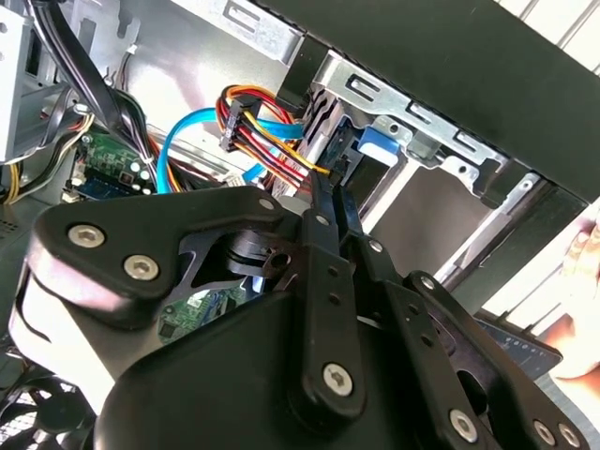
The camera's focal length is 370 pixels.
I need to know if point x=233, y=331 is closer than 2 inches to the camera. no
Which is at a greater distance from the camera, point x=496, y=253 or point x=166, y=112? point x=166, y=112
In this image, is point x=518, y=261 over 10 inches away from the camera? no
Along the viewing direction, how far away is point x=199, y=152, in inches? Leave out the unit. 12.6
